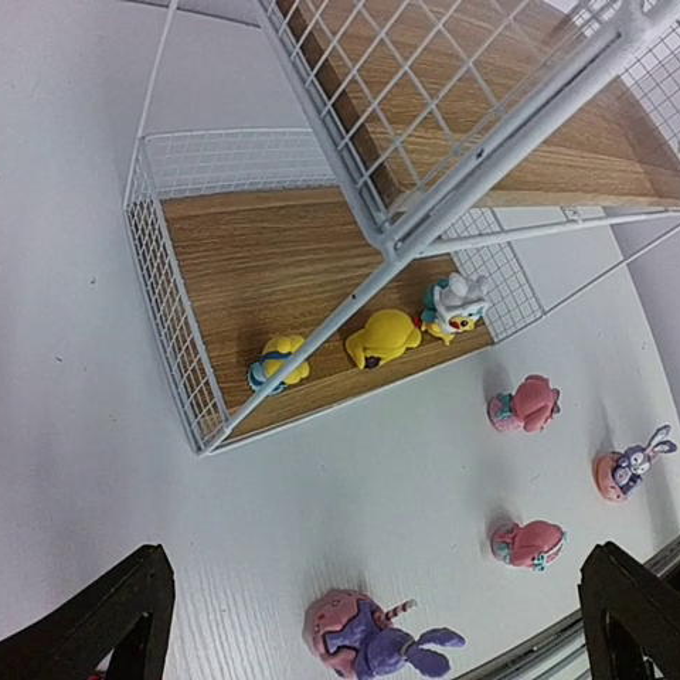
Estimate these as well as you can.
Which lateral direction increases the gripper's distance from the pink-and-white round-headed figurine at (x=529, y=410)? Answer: Left
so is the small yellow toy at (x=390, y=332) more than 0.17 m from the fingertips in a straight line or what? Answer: Yep
